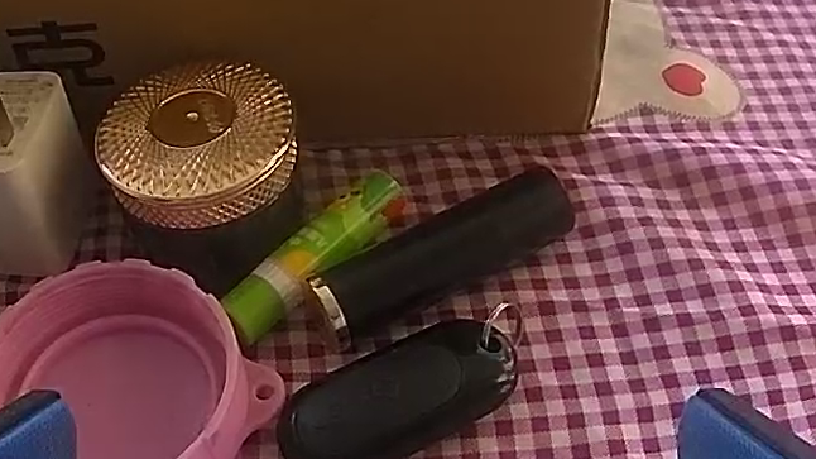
<question>Would a rightward swipe starting at the green tube, as seen by the camera, head toward the black cylinder at (x=451, y=253)?</question>
<answer>yes</answer>
<question>If the black cylinder at (x=451, y=253) and the green tube traded places, would the black cylinder at (x=451, y=253) then be on the left or right of the green tube in the photo?</question>
<answer>left</answer>
